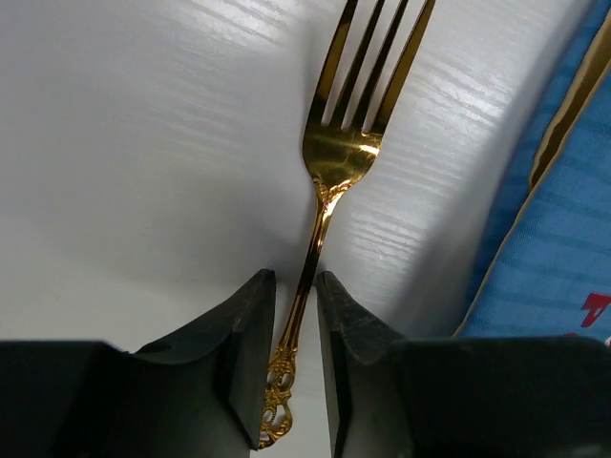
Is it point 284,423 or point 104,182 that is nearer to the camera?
point 104,182

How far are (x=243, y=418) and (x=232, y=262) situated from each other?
0.07 m

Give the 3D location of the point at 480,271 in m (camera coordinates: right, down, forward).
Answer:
(0.067, 0.014, 0.144)

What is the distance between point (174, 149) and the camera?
127 millimetres

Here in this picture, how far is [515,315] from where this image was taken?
13.6 centimetres

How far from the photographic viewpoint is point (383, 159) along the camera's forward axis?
13.1 centimetres

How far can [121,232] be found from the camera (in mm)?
139

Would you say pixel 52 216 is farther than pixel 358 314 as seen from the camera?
Yes

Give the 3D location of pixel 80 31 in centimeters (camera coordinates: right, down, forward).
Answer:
(-6.9, -6.2, 11.2)

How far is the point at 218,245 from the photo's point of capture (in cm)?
14.3

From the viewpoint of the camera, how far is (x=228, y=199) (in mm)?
135

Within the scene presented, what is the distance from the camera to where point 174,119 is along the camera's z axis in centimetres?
12.4

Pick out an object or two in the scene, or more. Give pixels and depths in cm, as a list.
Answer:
- fork [339, 157]: 12.7 cm

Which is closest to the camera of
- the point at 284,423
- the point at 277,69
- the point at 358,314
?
the point at 358,314

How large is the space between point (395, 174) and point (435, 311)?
0.06m

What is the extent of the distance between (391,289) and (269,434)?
9.8 cm

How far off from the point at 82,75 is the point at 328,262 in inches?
4.13

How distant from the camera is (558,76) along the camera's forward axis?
116 millimetres
